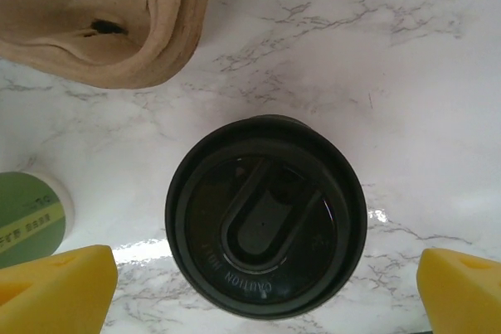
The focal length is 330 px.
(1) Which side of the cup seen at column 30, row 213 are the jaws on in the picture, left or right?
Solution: right
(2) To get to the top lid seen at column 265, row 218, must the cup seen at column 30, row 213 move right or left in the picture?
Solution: right
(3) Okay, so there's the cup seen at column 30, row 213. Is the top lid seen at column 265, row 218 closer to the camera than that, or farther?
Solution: closer
